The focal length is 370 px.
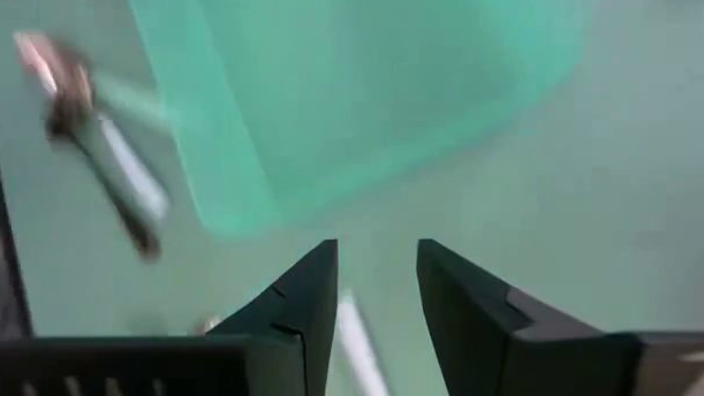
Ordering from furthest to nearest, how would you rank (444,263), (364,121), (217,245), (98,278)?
(98,278) → (217,245) → (364,121) → (444,263)

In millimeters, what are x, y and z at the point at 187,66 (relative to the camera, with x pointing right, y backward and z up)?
(-121, -276, 97)

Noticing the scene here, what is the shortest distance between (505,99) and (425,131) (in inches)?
1.83

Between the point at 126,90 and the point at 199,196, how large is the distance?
104 millimetres

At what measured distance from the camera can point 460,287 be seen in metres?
0.07

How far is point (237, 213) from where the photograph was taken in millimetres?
257

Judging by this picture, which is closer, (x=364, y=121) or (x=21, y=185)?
(x=364, y=121)

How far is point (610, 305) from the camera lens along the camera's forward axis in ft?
0.62

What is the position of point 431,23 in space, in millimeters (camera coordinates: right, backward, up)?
(47, -223, 104)

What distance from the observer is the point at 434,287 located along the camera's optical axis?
8.9cm

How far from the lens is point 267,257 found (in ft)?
0.82

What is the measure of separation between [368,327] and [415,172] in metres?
0.10

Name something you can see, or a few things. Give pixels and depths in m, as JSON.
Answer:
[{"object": "teal bin", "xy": [364, 94], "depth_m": 0.234}, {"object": "pale handle", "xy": [358, 335], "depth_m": 0.228}]

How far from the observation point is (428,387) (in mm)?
215

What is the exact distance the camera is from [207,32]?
0.890 ft

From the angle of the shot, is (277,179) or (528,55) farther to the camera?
(277,179)

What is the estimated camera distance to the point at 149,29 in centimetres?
28.9

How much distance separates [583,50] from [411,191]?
11.8 centimetres
